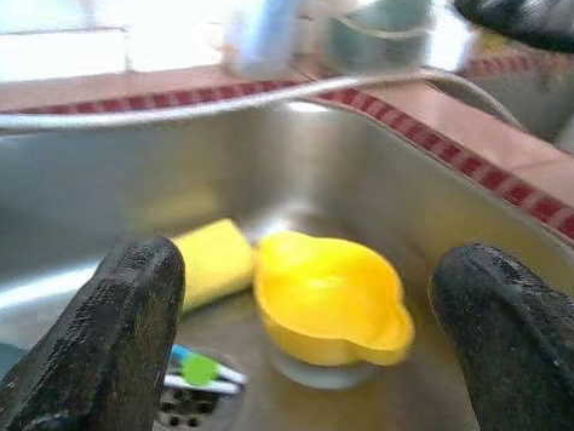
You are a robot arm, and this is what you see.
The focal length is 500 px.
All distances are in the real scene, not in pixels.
* **Distance (the spot at pixel x=486, y=195, the spot at pixel x=394, y=58):** 164 millimeters
* **more remote of the spot at pixel x=486, y=195 and the spot at pixel x=409, y=56:** The spot at pixel x=409, y=56
* **camera range to the spot at pixel x=394, y=58:** 418 millimeters
